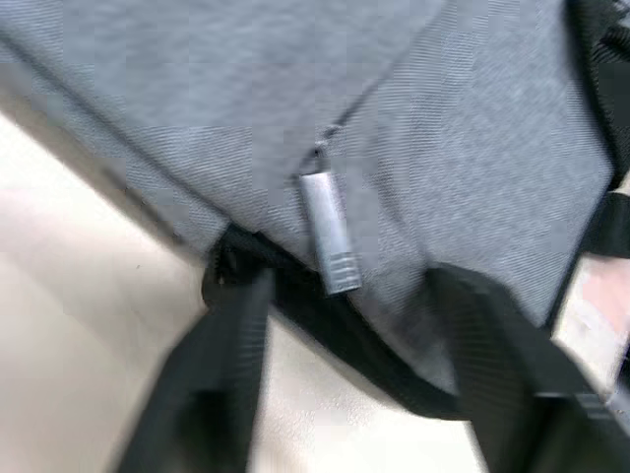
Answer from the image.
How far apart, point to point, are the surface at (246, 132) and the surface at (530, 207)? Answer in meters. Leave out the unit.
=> 0.096
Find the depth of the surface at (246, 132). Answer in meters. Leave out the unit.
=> 0.096
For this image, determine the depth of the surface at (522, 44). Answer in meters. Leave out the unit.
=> 0.131
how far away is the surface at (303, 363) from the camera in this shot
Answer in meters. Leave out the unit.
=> 0.113
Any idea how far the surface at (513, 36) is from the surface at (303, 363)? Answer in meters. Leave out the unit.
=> 0.127
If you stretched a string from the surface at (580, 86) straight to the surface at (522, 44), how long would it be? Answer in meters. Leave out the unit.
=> 0.032
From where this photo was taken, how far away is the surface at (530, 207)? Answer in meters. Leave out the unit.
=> 0.128
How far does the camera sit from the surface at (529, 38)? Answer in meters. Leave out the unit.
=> 0.133
